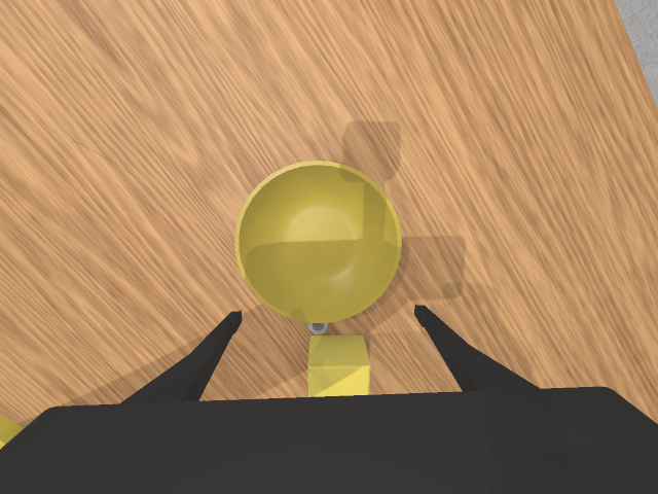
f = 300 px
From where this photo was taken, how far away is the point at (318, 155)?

0.235 m

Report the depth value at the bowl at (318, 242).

0.247 m

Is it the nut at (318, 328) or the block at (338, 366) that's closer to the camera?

the block

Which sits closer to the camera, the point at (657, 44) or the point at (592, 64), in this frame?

the point at (592, 64)

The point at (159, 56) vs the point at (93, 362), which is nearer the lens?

the point at (159, 56)

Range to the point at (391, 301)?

0.265 m

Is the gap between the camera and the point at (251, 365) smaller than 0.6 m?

yes

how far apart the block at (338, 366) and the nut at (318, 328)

0.046 m

